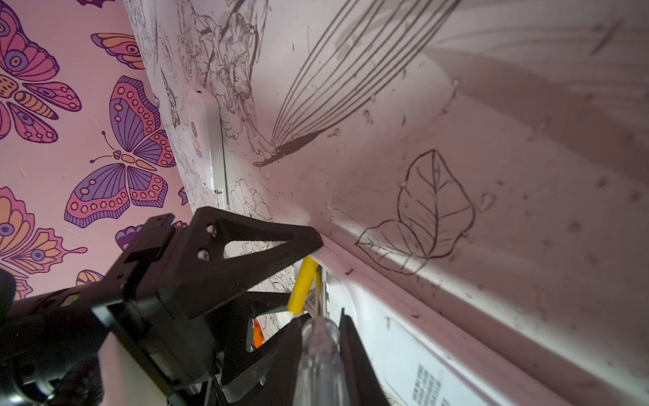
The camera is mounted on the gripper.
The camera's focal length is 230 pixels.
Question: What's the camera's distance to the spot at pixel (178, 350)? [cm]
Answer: 11.7 centimetres

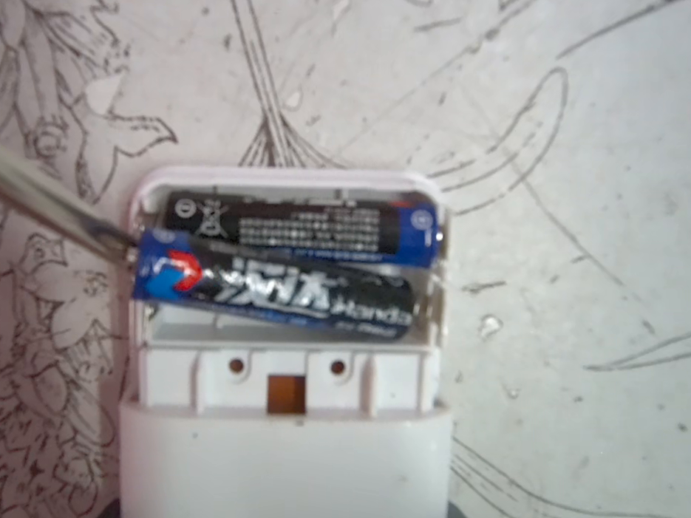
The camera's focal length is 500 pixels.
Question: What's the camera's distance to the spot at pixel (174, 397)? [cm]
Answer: 7.5 centimetres

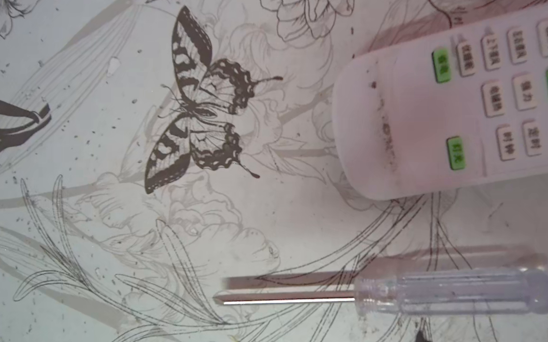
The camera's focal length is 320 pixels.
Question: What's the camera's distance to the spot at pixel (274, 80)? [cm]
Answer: 15.5 centimetres

